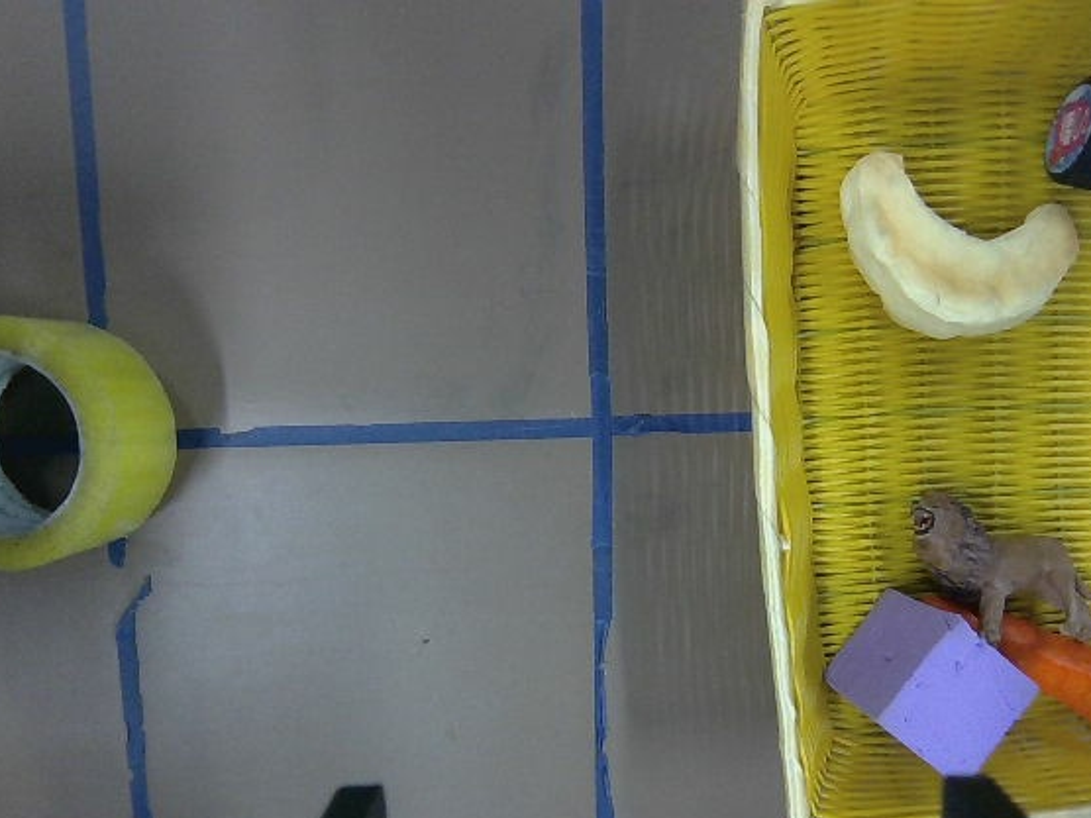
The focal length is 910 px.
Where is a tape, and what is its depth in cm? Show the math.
Pixel: (61, 377)
Endpoints: (67, 322), (67, 556)
Apparent size = 556 − 322 = 234 px
Actual size ≈ 10.3 cm
Depth = focal length × actual size ÷ apparent size = 910 × 10.3 ÷ 234 = 40.1 cm
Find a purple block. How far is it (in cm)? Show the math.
Pixel: (915, 667)
Endpoints: (892, 732), (972, 630)
Apparent size = √((972 − 892)² + (732 − 630)²) = 130 px
Actual size ≈ 5.8 cm
Depth = focal length × actual size ÷ apparent size = 910 × 5.8 ÷ 130 = 40.6 cm
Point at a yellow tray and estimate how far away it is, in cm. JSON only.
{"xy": [1064, 422], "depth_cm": 46.1}
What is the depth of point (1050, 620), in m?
0.464
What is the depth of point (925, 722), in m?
0.408
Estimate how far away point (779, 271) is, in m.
0.415
